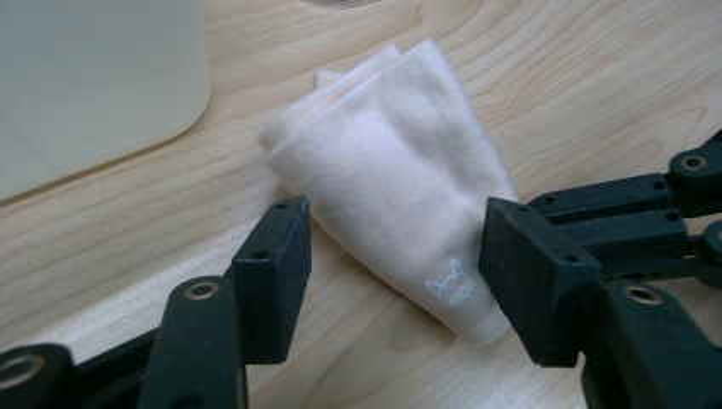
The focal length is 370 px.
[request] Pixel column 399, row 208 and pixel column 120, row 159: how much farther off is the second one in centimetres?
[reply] Around 3.0 centimeters deeper.
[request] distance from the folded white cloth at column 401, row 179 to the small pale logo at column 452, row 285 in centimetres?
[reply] About 3.0 centimeters.
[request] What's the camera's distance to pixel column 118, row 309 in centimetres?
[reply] Close to 10.3 centimeters.
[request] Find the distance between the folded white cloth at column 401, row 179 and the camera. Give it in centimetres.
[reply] 9.5 centimeters or so.
